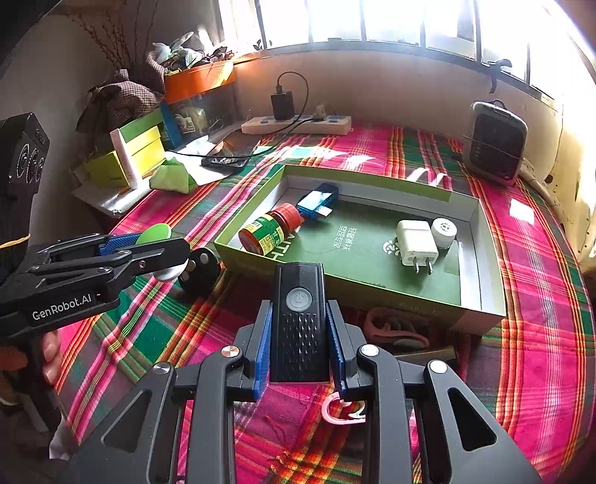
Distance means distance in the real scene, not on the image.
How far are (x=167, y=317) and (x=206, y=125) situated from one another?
1.854 ft

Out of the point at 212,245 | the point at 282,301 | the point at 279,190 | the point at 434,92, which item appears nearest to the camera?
the point at 282,301

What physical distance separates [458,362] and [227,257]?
8.02 inches

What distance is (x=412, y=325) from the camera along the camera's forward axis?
0.468 ft

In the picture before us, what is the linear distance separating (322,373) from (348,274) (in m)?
0.112

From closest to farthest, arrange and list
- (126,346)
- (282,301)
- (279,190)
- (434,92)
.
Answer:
(282,301)
(126,346)
(279,190)
(434,92)

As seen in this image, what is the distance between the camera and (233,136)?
1.392 ft

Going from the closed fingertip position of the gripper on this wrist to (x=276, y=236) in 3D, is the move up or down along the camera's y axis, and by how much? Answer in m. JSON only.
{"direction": "up", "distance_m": 0.048}

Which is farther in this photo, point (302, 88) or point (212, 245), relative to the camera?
point (302, 88)

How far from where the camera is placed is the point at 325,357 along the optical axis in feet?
0.311

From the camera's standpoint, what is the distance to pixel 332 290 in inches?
6.40

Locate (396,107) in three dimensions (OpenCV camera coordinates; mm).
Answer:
(239, -342, 433)

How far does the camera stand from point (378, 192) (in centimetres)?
24.6

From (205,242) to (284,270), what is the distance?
0.515ft

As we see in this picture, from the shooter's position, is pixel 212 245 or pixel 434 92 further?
pixel 434 92

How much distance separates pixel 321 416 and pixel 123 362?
0.591 ft

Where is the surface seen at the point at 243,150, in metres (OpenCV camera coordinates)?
(-0.097, -0.181, 0.383)

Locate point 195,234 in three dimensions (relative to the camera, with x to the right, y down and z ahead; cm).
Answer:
(-12.2, -1.9, 25.9)

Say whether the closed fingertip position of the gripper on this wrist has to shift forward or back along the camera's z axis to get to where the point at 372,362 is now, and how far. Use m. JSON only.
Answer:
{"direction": "back", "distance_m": 0.058}

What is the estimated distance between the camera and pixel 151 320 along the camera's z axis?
0.181m

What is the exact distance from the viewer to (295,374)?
0.296 ft

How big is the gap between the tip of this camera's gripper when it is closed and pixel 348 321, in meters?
0.055

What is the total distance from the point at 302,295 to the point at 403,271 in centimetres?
11.8

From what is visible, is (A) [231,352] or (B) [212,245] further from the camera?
(B) [212,245]

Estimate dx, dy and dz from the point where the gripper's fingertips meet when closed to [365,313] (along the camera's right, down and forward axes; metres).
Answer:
(0.052, 0.012, 0.037)

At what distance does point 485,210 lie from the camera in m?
0.230

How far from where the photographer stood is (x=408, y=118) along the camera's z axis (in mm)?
439
